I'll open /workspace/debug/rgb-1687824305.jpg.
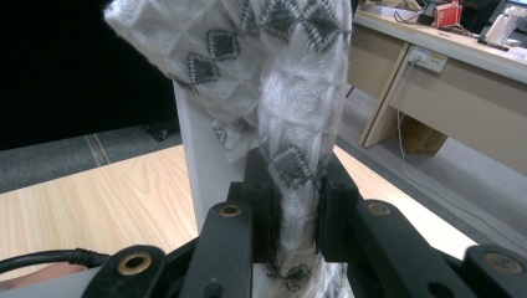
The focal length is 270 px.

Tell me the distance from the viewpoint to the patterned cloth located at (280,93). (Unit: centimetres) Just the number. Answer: 7
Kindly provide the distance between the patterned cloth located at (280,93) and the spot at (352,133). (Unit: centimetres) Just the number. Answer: 198
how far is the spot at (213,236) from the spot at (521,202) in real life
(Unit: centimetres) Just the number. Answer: 222
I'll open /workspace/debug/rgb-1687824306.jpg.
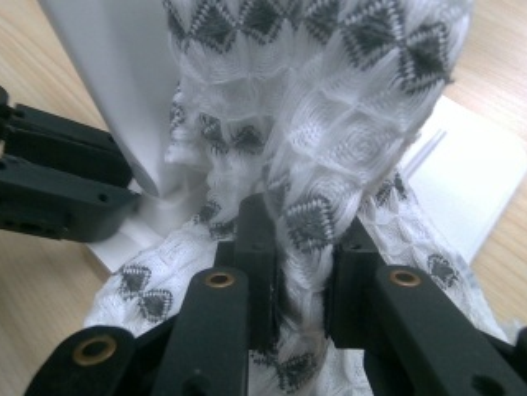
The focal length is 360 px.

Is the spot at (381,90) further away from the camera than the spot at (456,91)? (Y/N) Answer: N.
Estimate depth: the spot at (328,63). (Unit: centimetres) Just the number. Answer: 7
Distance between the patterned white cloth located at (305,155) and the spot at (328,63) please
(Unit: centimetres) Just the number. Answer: 2
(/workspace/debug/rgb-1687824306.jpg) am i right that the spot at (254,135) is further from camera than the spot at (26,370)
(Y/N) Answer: N.
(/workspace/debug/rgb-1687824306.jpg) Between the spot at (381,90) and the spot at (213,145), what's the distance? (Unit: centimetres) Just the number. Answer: 4
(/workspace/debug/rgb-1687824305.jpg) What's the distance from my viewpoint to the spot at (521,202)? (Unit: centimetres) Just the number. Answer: 161
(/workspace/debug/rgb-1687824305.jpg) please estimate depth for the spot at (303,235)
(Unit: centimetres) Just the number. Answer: 8
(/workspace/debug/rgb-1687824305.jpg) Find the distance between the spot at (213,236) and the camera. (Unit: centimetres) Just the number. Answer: 6
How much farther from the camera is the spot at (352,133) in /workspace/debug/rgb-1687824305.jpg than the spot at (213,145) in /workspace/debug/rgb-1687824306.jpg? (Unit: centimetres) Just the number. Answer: 185
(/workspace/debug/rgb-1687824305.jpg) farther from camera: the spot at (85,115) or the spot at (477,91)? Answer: spot at (477,91)
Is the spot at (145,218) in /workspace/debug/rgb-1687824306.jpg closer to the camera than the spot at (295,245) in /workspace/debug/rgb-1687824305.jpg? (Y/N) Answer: N.
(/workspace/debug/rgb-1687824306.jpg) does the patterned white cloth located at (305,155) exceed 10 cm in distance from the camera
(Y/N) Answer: N.
